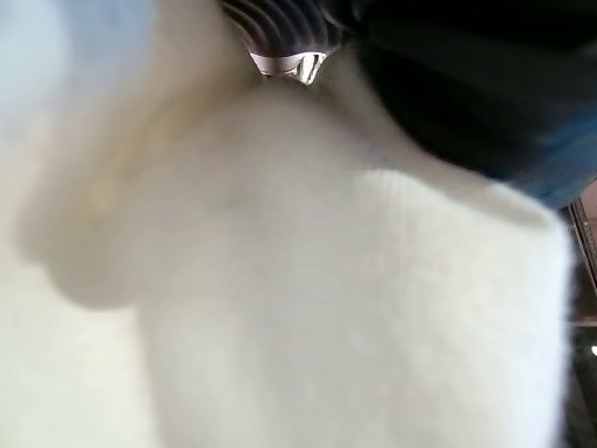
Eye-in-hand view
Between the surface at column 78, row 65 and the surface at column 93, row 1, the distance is 13 mm.
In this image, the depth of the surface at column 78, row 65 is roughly 77 mm.
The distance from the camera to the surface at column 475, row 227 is 67 mm.
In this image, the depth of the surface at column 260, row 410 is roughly 70 mm.
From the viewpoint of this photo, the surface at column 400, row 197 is 70 mm away.
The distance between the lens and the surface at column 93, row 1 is 75 mm.
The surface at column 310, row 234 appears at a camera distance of 73 mm.
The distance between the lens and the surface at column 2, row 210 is 75 mm.
